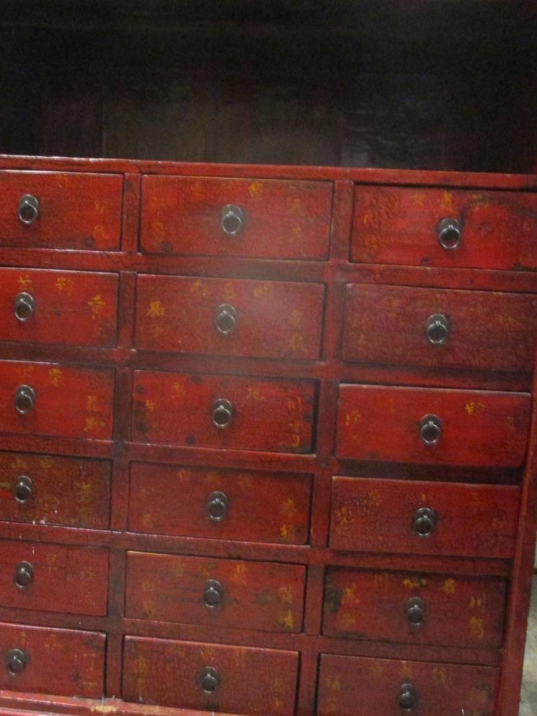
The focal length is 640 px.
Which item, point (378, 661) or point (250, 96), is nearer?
point (378, 661)

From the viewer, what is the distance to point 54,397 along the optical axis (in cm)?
106

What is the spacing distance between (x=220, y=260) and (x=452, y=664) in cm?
78

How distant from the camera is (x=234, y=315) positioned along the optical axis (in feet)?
3.36

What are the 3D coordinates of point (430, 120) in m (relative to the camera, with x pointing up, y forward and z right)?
(0.52, 1.41, 0.35)

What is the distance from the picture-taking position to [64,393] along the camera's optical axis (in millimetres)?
1056

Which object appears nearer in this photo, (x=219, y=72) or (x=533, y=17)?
(x=533, y=17)

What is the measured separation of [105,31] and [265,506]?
0.95m

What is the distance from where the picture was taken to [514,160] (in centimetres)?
119

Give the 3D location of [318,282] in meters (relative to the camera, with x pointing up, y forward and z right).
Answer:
(0.12, 1.02, 0.08)

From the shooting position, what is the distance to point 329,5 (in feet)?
3.36

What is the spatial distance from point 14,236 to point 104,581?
607mm

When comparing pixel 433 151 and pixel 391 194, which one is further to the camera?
pixel 433 151

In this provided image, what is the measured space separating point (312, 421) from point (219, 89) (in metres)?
0.81

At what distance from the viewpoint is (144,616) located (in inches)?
43.0

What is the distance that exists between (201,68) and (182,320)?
0.67 m

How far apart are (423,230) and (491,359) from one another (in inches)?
9.1

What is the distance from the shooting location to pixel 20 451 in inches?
42.3

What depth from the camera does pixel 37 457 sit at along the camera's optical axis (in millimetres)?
1075

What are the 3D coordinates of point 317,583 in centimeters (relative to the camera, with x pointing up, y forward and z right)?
(-38, 107, 8)

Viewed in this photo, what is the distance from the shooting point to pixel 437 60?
129 centimetres
